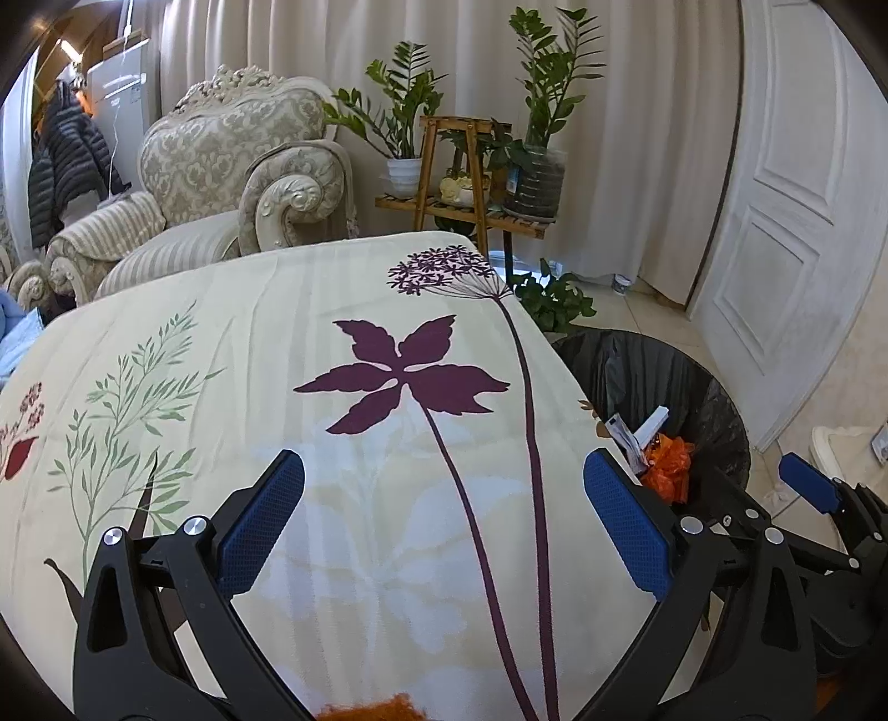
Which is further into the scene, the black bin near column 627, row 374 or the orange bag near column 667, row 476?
the black bin

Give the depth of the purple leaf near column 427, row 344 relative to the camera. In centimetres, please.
24.8 cm

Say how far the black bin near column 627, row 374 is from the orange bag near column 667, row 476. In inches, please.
5.5 in

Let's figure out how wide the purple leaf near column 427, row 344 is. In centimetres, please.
4.0 cm

